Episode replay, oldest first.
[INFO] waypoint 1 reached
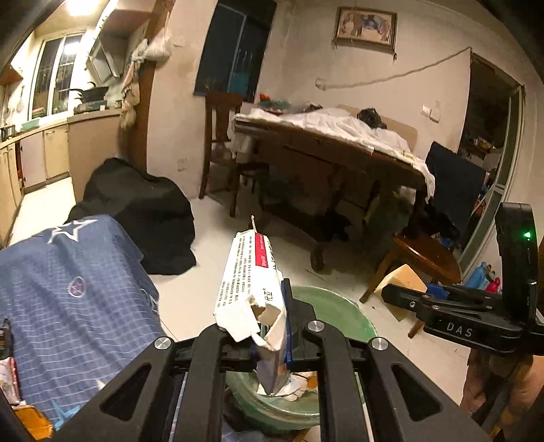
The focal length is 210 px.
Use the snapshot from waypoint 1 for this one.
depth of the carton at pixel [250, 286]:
9 centimeters
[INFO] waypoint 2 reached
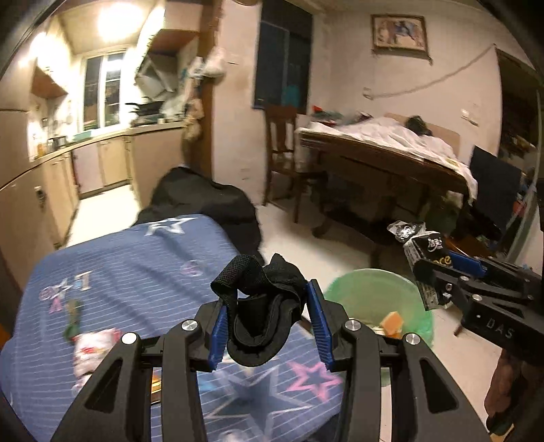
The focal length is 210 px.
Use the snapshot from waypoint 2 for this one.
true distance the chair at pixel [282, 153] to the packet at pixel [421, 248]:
184 centimeters
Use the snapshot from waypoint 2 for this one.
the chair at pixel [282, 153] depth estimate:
182 centimeters
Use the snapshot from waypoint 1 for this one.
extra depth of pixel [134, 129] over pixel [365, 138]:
26 centimeters
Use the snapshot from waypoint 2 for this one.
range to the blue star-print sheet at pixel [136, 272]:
35 centimeters
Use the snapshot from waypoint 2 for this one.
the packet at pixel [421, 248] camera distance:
14 centimeters
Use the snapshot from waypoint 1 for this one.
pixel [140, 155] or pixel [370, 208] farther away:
pixel [370, 208]
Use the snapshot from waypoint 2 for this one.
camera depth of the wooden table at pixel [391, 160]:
68 centimeters
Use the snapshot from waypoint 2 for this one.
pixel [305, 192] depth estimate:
233 centimeters
